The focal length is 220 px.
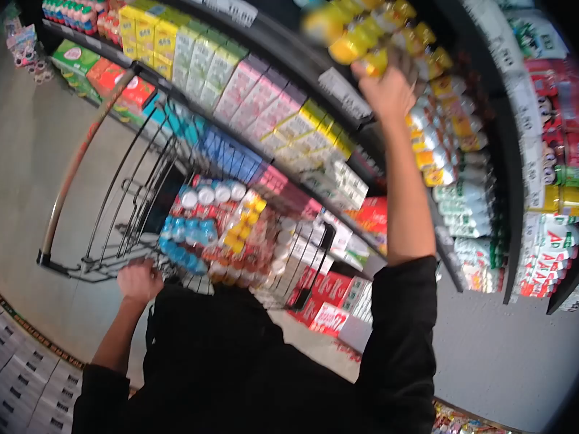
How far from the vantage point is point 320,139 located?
0.453 metres

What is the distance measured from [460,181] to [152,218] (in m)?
0.789

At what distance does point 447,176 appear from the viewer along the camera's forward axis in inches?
14.98

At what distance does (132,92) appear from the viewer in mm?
559

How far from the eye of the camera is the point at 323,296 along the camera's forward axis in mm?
1216

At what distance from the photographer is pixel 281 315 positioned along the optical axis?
4.462ft

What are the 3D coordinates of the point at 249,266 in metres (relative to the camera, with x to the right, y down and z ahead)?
(-0.133, 0.167, 0.734)

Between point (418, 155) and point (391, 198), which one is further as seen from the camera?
point (418, 155)

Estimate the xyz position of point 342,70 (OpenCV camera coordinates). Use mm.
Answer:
(98, -255, 321)

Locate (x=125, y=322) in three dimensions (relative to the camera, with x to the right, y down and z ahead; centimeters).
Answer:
(-31.0, 20.5, 30.5)

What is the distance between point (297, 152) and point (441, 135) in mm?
345

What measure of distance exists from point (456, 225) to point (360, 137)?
377 millimetres

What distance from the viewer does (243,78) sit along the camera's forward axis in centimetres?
36.7

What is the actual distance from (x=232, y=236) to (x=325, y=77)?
0.544 meters

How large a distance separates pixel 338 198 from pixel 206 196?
1.336ft

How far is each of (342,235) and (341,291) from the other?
1.138 feet

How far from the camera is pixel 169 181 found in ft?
1.855

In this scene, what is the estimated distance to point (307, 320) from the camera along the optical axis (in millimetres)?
1181

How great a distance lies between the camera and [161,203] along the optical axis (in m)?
0.566
